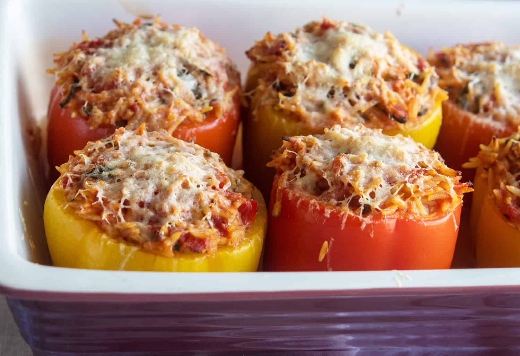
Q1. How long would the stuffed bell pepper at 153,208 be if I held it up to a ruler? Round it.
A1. 3 inches

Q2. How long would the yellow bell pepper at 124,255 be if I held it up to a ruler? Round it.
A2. 3 inches

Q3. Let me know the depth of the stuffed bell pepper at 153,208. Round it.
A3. 13 inches

